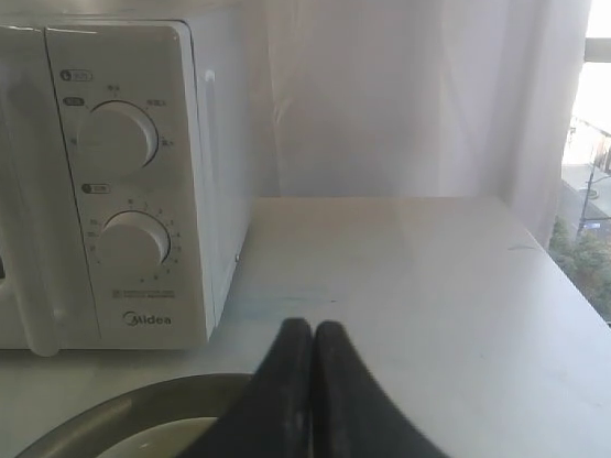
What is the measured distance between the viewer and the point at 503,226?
27.76 inches

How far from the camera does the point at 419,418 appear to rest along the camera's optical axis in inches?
15.49

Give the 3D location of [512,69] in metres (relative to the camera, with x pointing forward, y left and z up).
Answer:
(0.742, -0.284, 0.218)

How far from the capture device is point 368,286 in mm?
563

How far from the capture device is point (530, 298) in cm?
53.9

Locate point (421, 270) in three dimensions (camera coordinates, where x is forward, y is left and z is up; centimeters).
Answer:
(59.7, -12.7, -4.5)

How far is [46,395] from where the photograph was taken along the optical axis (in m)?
0.419

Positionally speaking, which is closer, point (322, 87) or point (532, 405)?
point (532, 405)

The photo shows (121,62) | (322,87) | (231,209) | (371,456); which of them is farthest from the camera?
(322,87)

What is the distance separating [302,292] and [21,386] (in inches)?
10.11

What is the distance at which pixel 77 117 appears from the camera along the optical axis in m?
0.349

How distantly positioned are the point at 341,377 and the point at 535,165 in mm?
780

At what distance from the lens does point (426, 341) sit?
47.7cm

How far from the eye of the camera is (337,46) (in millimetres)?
735

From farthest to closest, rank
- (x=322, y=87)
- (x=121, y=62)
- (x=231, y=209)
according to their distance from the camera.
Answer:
(x=322, y=87) > (x=231, y=209) > (x=121, y=62)

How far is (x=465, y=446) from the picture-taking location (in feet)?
1.211

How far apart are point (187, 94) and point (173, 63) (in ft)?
0.071

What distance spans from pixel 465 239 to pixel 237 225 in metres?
0.285

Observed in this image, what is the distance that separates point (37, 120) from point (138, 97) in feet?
0.218

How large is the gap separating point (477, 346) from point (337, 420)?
42.2 centimetres

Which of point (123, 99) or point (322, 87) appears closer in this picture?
point (123, 99)

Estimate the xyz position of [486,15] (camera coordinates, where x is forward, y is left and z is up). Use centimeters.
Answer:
(71.2, -23.8, 28.1)

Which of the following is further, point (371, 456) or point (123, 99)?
point (123, 99)
